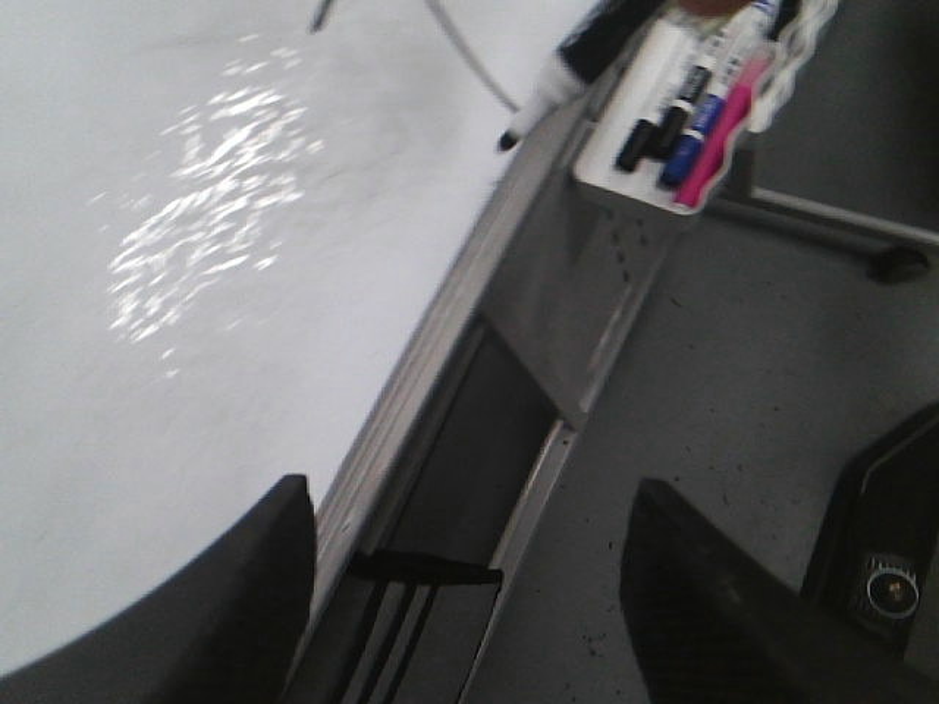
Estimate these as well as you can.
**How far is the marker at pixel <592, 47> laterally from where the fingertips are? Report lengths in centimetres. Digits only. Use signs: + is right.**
+3.2

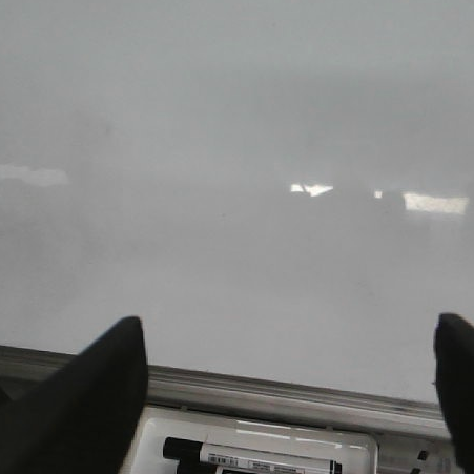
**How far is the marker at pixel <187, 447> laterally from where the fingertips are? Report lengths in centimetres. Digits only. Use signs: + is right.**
-8.5

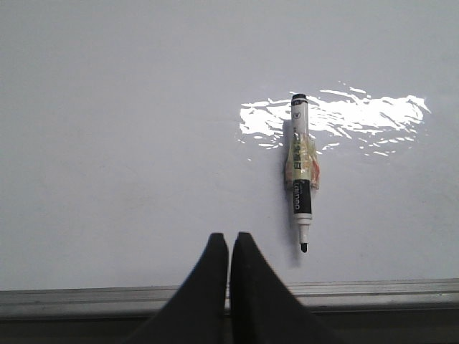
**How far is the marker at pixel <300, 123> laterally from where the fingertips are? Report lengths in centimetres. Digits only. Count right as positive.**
+6.4

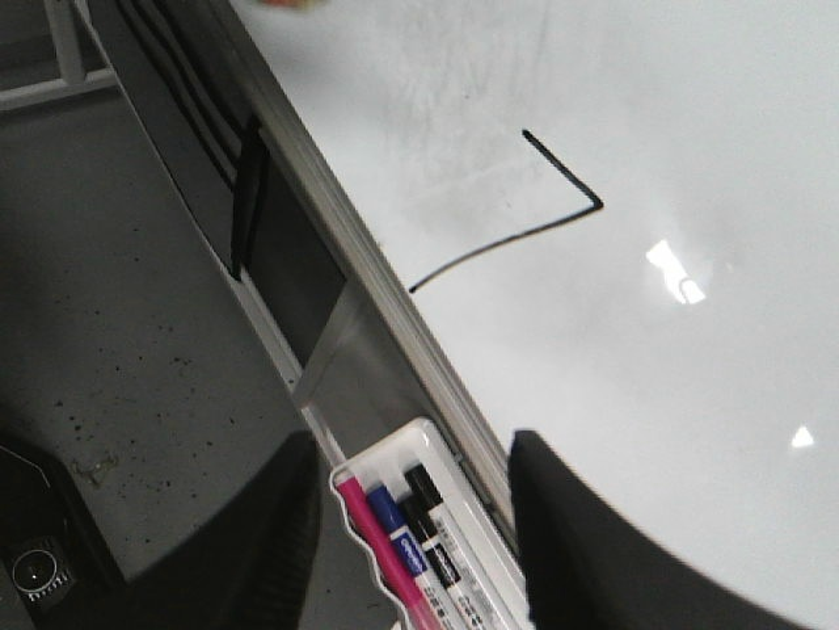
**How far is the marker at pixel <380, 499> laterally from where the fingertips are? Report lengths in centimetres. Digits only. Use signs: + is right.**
-2.7

